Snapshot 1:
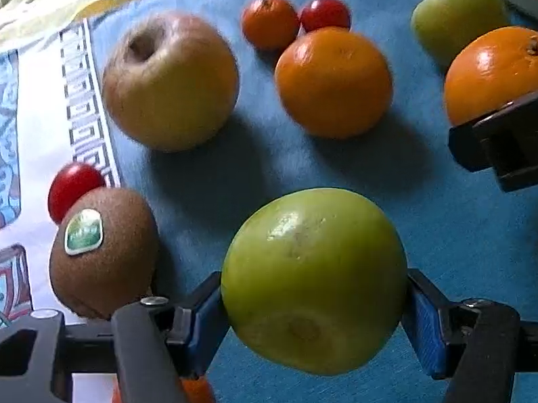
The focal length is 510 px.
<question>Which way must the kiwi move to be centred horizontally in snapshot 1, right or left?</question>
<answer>right</answer>
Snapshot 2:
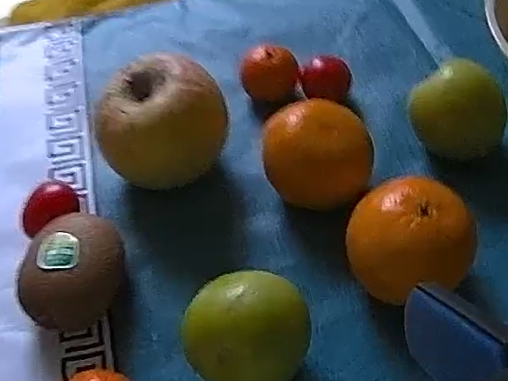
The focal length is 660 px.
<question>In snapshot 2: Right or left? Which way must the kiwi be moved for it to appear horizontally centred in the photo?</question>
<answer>right</answer>
